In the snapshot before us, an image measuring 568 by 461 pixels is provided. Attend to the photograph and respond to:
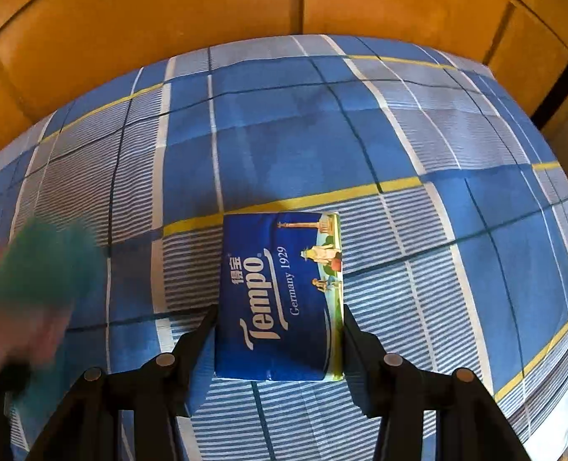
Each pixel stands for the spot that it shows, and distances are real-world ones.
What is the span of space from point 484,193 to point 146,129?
0.270 meters

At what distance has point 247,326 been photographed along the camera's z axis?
9.3 centimetres

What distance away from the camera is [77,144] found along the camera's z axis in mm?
171

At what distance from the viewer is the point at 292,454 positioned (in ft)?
0.297

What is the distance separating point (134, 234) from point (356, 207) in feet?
0.440

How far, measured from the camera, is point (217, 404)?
102 millimetres

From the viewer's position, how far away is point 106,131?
6.87 inches

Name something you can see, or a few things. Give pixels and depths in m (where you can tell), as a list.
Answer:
- blue tissue pack [280,297]: 0.098 m
- toy [33,284]
- orange wooden wall [200,13]

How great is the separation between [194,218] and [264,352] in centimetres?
8.7

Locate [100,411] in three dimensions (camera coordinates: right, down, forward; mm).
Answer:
(-50, 49, 43)

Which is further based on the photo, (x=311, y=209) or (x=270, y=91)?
(x=270, y=91)

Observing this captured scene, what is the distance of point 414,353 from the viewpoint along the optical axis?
4.41 inches

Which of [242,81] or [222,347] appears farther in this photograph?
[242,81]

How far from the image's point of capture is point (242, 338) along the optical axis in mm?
91

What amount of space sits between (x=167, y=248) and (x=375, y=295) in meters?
0.116

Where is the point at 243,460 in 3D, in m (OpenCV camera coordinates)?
(-0.019, 0.115, 0.088)

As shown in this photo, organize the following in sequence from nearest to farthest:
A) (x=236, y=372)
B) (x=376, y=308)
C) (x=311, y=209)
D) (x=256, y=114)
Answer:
(x=236, y=372) → (x=376, y=308) → (x=311, y=209) → (x=256, y=114)

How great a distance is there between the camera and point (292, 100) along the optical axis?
0.594 feet
